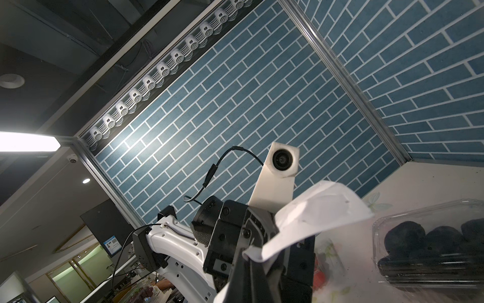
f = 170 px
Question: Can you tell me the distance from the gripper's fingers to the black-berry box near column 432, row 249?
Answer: Looks like 16.4 in.

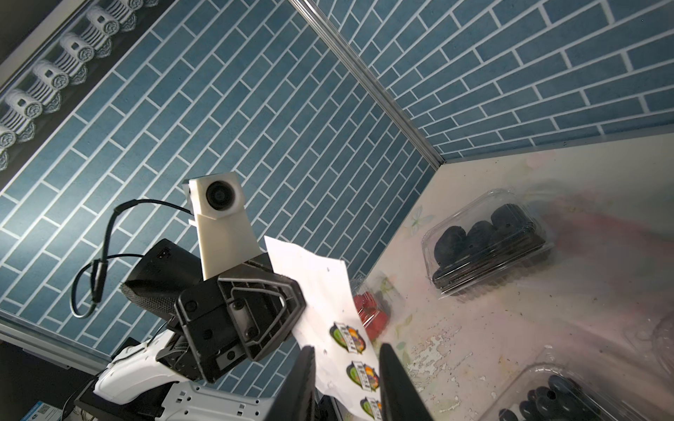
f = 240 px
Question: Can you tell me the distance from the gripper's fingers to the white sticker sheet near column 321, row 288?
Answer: Looks like 1.4 in.

